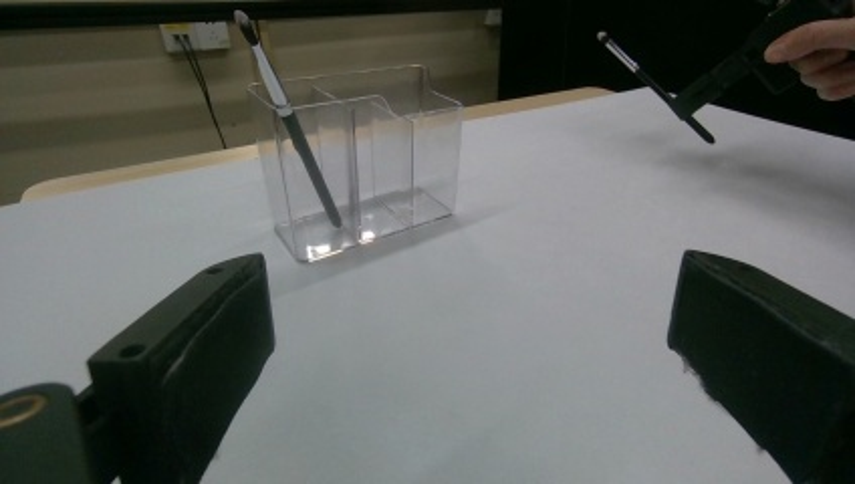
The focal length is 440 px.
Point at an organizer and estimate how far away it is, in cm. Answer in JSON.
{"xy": [382, 126], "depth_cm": 26.4}
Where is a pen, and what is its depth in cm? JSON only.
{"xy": [287, 113], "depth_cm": 23.0}
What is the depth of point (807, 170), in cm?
43.2
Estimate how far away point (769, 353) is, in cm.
6.9
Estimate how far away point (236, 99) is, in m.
1.377
